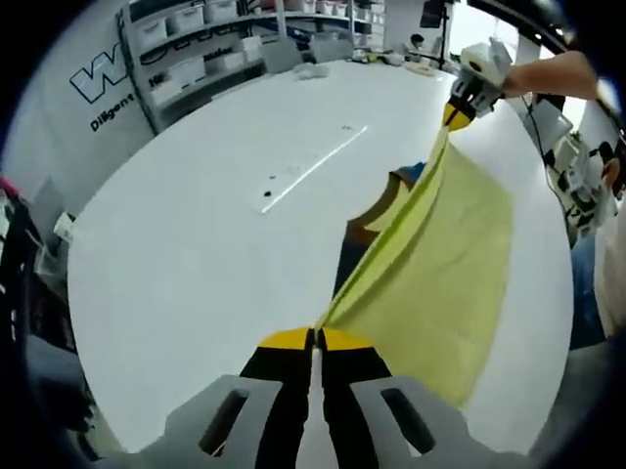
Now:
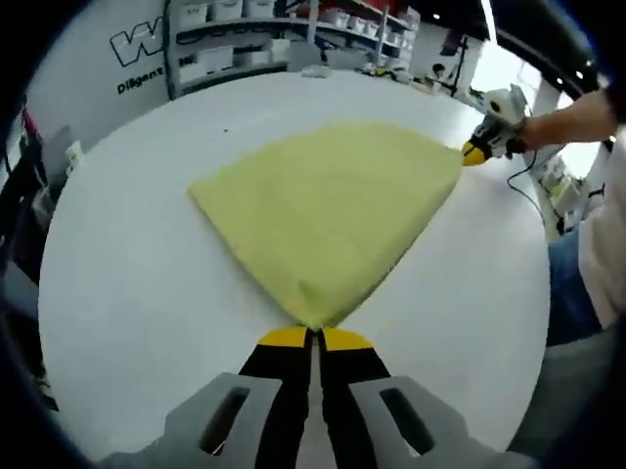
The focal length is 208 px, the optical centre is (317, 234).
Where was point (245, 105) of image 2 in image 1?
[261, 138]
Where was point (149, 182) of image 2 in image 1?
[200, 299]
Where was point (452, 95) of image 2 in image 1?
[441, 67]
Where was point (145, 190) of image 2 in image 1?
[203, 314]
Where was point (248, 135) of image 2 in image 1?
[304, 201]
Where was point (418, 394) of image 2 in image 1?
on the gripper
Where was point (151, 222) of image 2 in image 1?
hidden
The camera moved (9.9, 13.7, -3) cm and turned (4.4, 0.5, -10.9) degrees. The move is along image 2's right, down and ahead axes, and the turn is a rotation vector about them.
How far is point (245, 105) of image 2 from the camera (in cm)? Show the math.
Match in image 1: (261, 138)
Lens distortion: too large to triangulate
Depth ~ 41.5 cm
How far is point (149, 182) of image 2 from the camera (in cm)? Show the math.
Match in image 1: (200, 299)
Lens distortion: too large to triangulate
Depth ~ 22.0 cm
